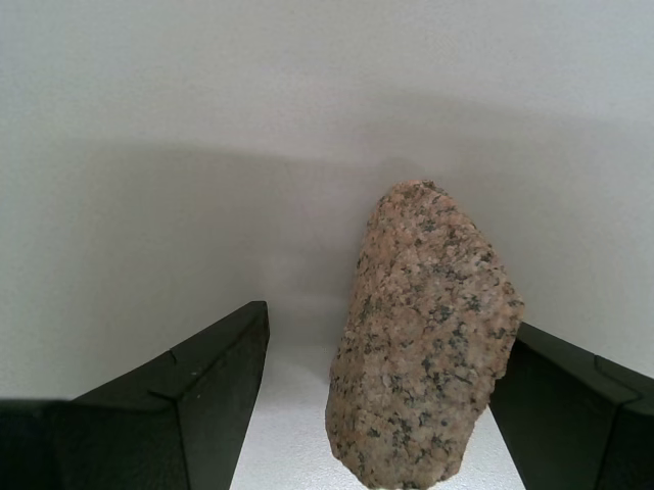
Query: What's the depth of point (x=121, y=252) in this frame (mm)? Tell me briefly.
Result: In camera coordinates, point (x=121, y=252) has a depth of 110 mm.
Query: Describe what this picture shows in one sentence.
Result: A pinkish-brown stone with dark speckles sits by the dark jaws of a gripper, against a plain pale grey surface with soft shadows.
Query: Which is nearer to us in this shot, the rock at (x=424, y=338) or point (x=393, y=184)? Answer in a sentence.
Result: Of the rock at (x=424, y=338) and point (x=393, y=184), the camera is closer to the rock at (x=424, y=338).
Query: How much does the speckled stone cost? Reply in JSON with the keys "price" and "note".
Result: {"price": null, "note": "The price can't be told from the photo."}
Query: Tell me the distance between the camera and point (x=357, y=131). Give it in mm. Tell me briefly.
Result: The z-distance from the camera to point (x=357, y=131) is 114 mm.
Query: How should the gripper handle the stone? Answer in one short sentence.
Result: Grip it firmly across its sides, since its shape is uneven and it could slip or turn.
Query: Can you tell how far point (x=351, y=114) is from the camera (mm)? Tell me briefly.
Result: The picture puts point (x=351, y=114) at a depth of 114 mm.
